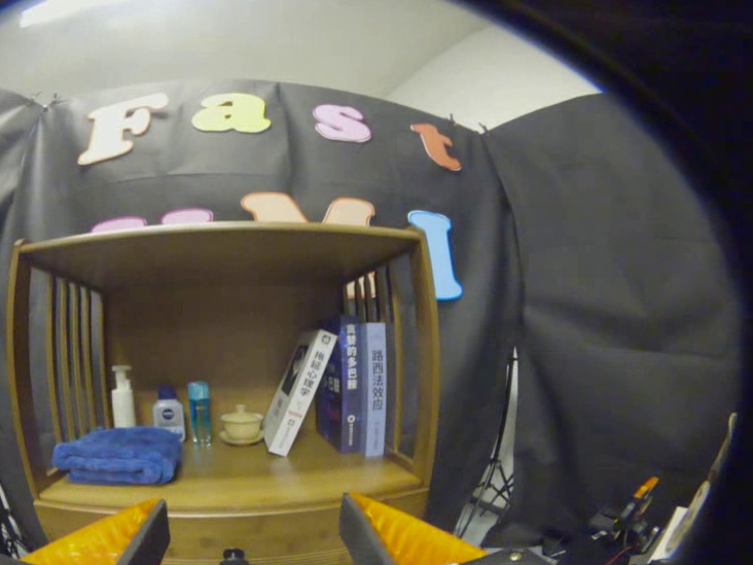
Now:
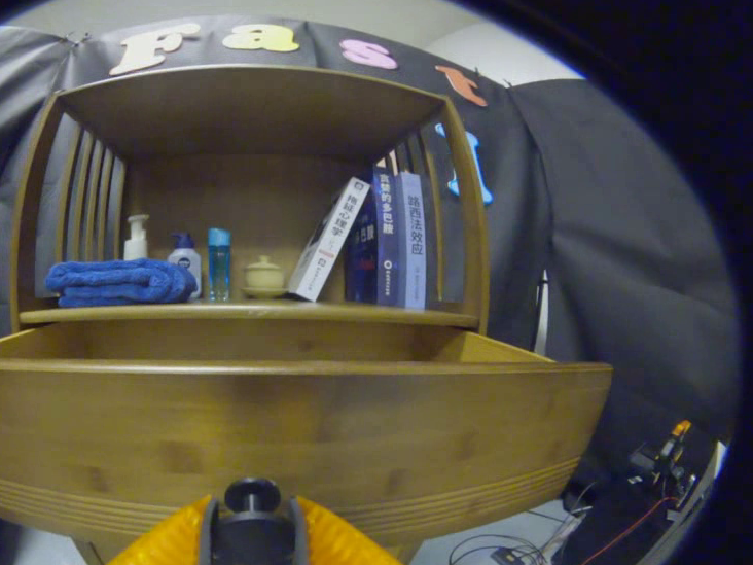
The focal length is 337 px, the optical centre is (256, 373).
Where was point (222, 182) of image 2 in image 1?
[197, 319]
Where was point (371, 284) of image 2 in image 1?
[336, 432]
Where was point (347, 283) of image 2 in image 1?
[315, 425]
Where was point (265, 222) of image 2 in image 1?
[239, 356]
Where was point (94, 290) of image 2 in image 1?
[97, 474]
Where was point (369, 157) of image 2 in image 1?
[339, 281]
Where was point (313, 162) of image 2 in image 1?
[283, 289]
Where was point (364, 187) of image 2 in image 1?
[331, 340]
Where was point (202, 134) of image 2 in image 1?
[173, 277]
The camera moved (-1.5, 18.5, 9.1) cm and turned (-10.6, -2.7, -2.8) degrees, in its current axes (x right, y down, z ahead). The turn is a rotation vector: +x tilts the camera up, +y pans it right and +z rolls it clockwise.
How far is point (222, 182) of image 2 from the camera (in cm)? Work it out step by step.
Same point in image 1: (197, 319)
Lens distortion: too large to triangulate
Depth: about 58.9 cm
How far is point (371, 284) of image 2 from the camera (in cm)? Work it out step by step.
Same point in image 1: (336, 432)
Lens distortion: too large to triangulate
Depth: about 50.4 cm
